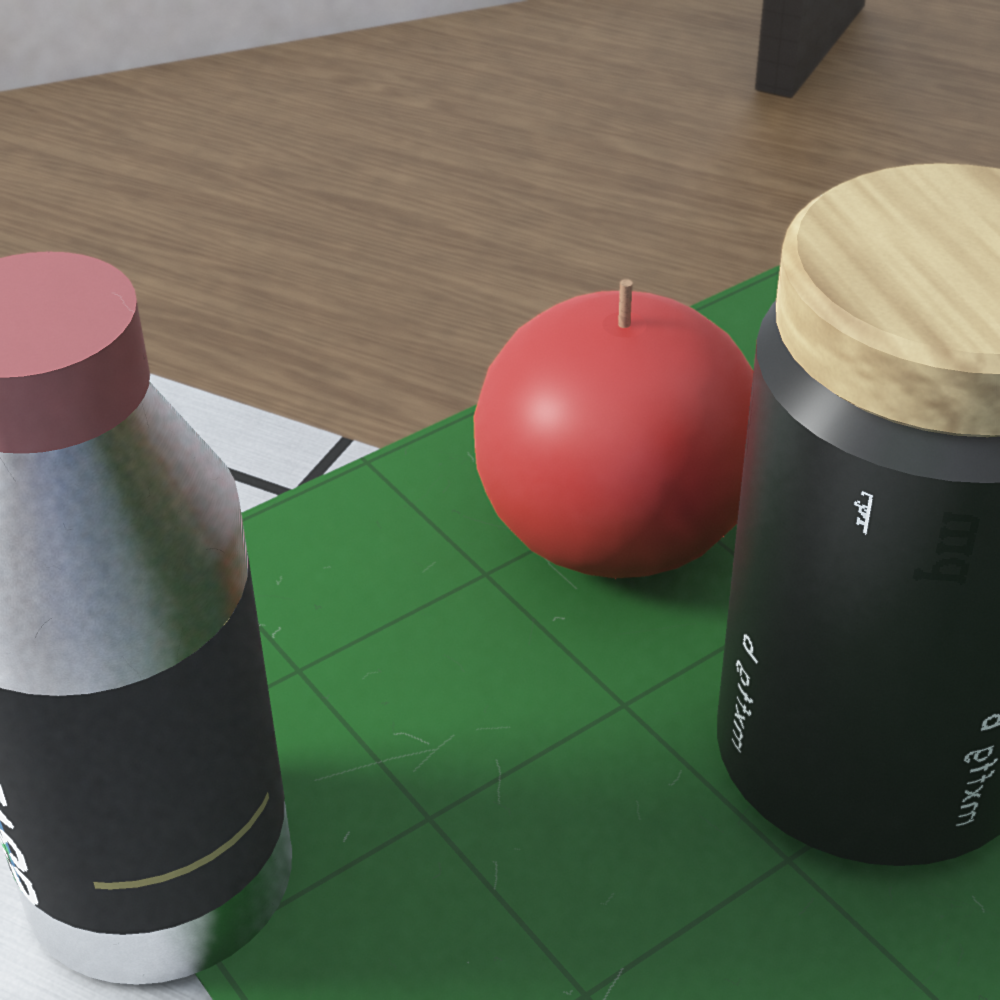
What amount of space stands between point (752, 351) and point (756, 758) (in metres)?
0.153

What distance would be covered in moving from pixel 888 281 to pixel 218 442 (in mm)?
205

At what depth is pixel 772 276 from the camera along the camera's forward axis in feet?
1.523

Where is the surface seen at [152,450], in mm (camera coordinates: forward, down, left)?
(246, -7, 50)

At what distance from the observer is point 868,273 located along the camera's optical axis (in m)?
0.257

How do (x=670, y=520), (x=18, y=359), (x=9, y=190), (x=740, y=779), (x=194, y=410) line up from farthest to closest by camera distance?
(x=9, y=190)
(x=194, y=410)
(x=670, y=520)
(x=740, y=779)
(x=18, y=359)

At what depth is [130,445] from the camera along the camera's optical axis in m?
0.243

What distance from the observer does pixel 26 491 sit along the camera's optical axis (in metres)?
0.238

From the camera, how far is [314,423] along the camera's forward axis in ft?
6.355

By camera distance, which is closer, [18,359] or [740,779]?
[18,359]

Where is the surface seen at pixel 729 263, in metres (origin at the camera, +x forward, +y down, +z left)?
(2.168, -0.298, -0.289)

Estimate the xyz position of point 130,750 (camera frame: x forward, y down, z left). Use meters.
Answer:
(0.262, 0.038, 0.056)

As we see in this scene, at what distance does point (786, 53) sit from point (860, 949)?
7.475 feet

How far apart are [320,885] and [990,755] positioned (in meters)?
0.122

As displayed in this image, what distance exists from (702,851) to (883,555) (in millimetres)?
84

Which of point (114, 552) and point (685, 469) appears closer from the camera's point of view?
point (114, 552)

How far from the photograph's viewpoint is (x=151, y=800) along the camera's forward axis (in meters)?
0.271

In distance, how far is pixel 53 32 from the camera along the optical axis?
2.506 metres

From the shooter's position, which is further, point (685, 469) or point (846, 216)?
point (685, 469)

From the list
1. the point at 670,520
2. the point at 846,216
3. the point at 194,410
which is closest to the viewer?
the point at 846,216

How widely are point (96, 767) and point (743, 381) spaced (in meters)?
0.157

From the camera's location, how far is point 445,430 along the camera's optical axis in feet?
1.367

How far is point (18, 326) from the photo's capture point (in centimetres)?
23.5
